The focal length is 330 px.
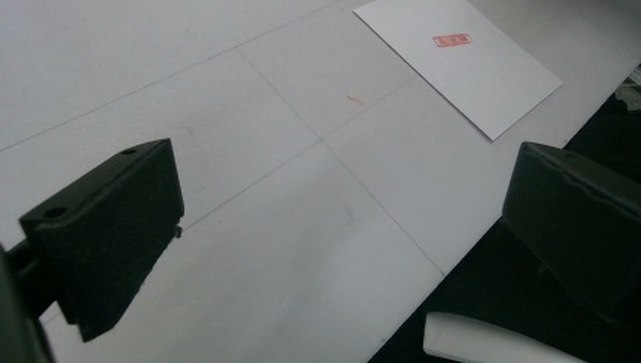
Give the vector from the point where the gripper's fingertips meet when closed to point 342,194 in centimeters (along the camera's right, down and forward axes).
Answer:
(0.8, 1.2, 8.6)

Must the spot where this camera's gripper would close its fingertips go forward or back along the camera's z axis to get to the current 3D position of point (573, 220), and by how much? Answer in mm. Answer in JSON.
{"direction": "back", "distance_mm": 40}

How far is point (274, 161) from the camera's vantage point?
0.195 m

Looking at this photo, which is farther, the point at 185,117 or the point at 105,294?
the point at 185,117

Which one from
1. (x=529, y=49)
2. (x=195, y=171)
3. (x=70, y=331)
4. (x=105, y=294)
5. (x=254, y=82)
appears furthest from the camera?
(x=529, y=49)

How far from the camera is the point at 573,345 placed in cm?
19.4

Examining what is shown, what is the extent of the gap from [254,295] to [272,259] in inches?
0.78

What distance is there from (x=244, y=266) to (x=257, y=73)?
0.421ft

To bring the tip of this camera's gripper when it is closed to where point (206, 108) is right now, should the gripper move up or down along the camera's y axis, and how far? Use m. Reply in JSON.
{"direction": "up", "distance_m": 0.041}

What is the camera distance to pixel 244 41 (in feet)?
0.757

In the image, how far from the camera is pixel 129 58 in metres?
0.208

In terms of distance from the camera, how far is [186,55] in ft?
0.712

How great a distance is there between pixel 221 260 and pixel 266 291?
1.09 inches

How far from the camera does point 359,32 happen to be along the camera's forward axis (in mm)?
254

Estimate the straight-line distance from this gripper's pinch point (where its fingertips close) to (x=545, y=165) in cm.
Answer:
5.7

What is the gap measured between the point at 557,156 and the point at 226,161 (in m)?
0.158

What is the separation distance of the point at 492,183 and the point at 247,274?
164 millimetres

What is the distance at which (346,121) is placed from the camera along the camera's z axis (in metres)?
0.216

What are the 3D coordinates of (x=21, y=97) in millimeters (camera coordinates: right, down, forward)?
(-169, -48, 184)

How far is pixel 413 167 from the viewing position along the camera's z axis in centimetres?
21.0

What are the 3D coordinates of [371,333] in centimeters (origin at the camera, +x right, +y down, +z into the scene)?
(2.5, 7.6, 16.3)

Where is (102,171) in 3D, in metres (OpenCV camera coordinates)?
(-0.046, -0.002, 0.068)

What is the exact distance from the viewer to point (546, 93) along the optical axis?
260 millimetres

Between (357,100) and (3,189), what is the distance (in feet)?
0.663

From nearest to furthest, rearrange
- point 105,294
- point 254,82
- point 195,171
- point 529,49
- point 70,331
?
point 105,294 < point 70,331 < point 195,171 < point 254,82 < point 529,49

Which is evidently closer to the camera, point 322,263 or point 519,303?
point 322,263

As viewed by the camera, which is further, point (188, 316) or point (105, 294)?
point (188, 316)
